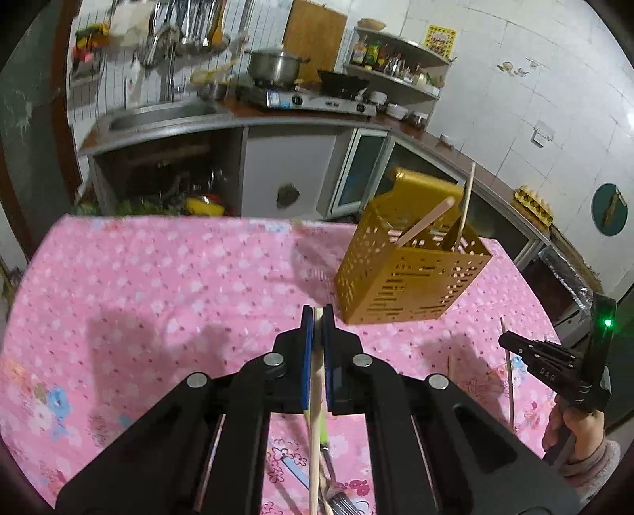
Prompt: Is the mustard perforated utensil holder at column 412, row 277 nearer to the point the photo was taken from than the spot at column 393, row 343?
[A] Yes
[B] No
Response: [A] Yes

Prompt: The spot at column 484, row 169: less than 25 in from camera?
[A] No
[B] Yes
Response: [A] No

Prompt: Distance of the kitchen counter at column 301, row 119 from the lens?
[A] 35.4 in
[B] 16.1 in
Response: [A] 35.4 in

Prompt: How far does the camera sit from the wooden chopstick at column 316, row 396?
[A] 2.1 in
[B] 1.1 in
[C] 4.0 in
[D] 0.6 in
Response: [C] 4.0 in

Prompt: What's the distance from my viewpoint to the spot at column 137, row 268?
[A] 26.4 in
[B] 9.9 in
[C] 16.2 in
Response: [B] 9.9 in

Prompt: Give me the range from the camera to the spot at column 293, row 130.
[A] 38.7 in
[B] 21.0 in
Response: [A] 38.7 in

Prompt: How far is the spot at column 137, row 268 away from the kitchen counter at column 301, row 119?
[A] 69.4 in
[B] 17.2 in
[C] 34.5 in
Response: [C] 34.5 in

